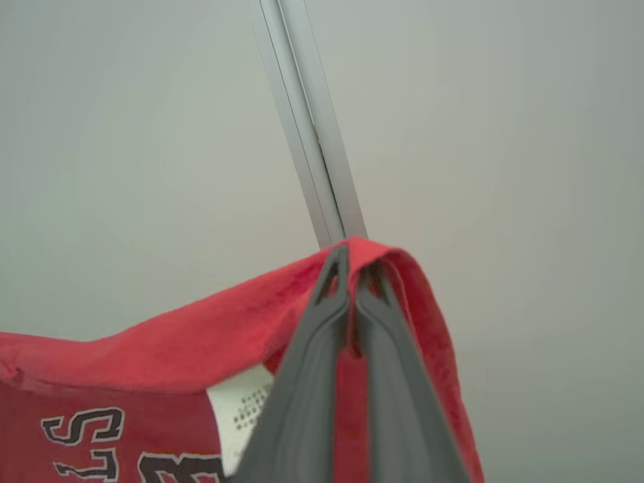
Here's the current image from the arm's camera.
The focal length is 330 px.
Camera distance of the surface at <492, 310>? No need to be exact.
Approx. 16 in

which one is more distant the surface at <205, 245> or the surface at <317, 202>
The surface at <205, 245>

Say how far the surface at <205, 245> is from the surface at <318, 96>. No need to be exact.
Approx. 11 in

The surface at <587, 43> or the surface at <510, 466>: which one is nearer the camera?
The surface at <587, 43>

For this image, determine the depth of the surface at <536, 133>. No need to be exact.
Approx. 14 in

